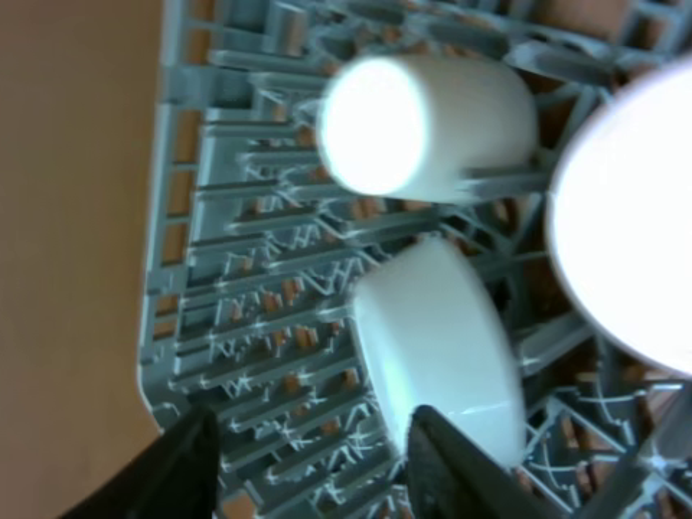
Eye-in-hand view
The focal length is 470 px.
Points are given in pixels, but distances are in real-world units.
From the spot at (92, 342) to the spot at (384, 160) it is 18.4 inches.
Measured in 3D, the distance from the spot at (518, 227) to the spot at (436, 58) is 4.7 inches.
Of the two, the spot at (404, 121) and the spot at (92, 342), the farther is the spot at (92, 342).
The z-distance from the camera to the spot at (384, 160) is 7.7 inches.
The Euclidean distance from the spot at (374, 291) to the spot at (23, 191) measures 13.6 inches.
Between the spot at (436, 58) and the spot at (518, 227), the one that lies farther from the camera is the spot at (518, 227).
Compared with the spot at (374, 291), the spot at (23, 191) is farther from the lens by 6.5 inches.
